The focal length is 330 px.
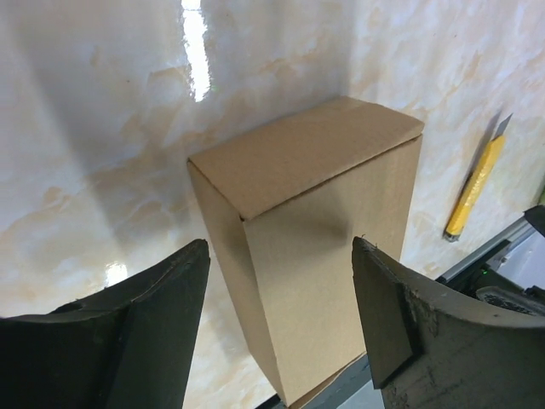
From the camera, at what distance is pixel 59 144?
0.375 feet

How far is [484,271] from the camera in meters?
0.498

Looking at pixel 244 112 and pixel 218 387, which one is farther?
pixel 218 387

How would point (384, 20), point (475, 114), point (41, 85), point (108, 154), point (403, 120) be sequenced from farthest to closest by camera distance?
1. point (475, 114)
2. point (384, 20)
3. point (403, 120)
4. point (108, 154)
5. point (41, 85)

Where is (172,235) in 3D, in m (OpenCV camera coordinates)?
(-0.051, 0.015, 0.161)

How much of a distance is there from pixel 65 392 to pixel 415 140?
14.4cm

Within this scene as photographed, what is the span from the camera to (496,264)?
0.547 metres

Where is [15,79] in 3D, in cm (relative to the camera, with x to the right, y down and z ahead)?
(-7.9, -3.8, 10.0)

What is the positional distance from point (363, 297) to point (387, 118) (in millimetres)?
80

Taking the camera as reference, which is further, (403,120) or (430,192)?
(430,192)

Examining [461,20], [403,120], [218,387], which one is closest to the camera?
[403,120]

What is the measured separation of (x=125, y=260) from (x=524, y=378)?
14.8cm

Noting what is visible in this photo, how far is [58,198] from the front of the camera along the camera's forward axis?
12.3 cm

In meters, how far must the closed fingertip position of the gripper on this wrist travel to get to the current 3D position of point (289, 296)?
0.023

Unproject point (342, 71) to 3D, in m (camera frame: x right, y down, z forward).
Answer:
(0.034, -0.070, 0.172)

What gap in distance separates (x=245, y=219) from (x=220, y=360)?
0.166m

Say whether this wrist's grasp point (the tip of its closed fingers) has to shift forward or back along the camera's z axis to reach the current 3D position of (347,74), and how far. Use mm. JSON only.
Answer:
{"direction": "forward", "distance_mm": 26}

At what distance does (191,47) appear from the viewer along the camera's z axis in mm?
124

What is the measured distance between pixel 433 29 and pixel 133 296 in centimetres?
21.4

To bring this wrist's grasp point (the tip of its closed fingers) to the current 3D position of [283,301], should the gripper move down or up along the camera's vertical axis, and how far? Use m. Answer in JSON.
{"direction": "down", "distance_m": 0.025}

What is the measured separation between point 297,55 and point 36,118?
107mm

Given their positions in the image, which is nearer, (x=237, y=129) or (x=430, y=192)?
(x=237, y=129)

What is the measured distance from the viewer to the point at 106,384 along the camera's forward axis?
67mm

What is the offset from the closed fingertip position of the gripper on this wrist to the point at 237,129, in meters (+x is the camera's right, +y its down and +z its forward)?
(-0.019, -0.054, 0.004)

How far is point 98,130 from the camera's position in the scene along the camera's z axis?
0.392 ft

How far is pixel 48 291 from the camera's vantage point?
5.43 inches

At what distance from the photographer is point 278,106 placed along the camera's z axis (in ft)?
0.524
